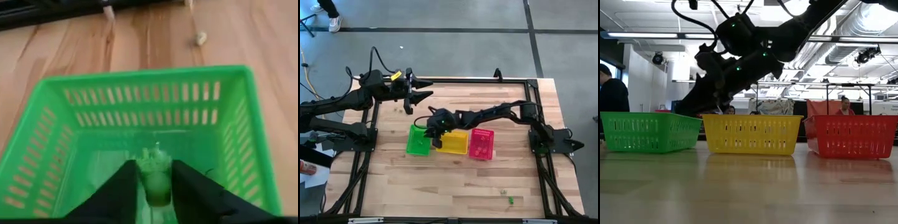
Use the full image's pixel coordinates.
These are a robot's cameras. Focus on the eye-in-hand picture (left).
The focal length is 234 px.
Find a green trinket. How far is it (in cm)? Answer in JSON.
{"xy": [155, 175], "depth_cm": 10.0}
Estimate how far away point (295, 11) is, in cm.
25.3
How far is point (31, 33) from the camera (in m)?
0.338
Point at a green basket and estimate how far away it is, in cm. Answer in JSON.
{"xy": [245, 144], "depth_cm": 13.5}
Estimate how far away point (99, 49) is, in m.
0.283
